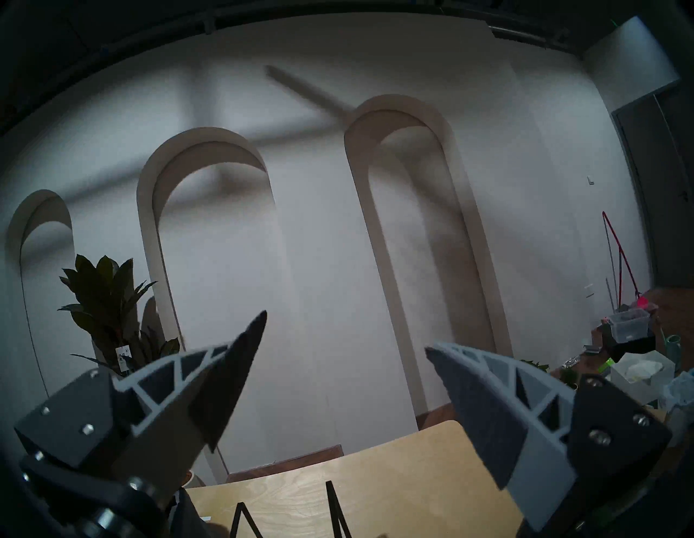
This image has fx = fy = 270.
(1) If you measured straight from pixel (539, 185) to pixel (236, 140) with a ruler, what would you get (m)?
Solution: 2.18 m.
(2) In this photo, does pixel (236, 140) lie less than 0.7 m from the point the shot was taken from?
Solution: No.
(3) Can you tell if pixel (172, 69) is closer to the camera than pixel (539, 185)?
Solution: Yes.
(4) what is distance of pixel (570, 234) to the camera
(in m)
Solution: 1.83 m.
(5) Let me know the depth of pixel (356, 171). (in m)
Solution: 1.81 m.
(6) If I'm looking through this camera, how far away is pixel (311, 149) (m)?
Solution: 1.57 m.
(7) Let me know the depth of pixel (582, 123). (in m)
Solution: 2.22 m.
